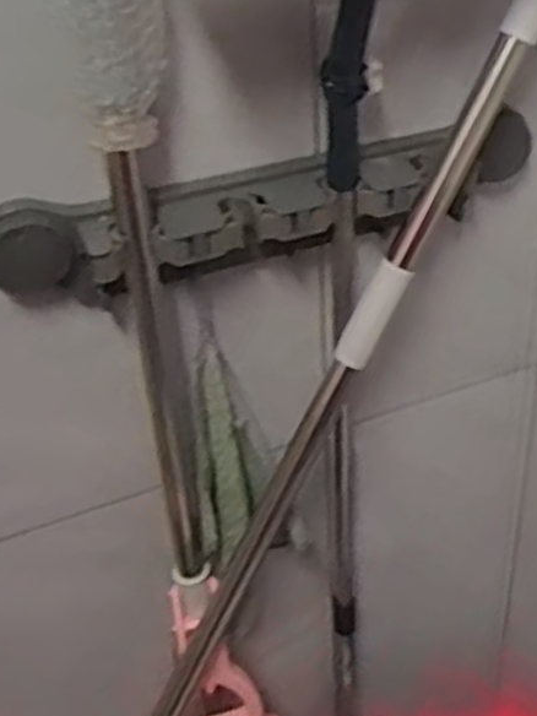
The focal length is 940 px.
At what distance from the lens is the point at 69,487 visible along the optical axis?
875 millimetres

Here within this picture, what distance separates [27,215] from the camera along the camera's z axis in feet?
2.12

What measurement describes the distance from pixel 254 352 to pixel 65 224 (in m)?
0.27

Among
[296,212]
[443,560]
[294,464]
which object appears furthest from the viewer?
[443,560]

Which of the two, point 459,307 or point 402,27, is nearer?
point 402,27

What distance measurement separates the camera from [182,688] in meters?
0.92

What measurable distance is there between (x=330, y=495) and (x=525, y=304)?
0.27 m

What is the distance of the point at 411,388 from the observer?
0.92 meters

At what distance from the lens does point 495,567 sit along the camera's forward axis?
44.42 inches

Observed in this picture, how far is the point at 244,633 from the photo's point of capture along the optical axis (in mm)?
969

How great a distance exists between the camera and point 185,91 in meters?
0.67

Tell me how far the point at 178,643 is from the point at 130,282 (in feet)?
1.24

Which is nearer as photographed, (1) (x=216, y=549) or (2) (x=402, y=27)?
(2) (x=402, y=27)

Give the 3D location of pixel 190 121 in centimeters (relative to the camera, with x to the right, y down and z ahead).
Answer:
(-5.7, -17.7, 69.3)

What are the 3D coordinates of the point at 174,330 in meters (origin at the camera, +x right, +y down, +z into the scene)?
(-0.071, -0.024, 0.746)

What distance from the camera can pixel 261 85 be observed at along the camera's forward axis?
0.73 metres

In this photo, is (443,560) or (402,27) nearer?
(402,27)

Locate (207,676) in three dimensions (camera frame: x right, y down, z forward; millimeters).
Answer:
(-52, 290, 926)

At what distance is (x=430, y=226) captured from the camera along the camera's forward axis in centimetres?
69.6

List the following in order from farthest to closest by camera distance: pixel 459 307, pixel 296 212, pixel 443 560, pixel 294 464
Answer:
1. pixel 443 560
2. pixel 459 307
3. pixel 294 464
4. pixel 296 212

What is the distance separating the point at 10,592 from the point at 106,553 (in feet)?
0.28

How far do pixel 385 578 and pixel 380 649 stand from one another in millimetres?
85

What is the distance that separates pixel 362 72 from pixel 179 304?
0.749ft
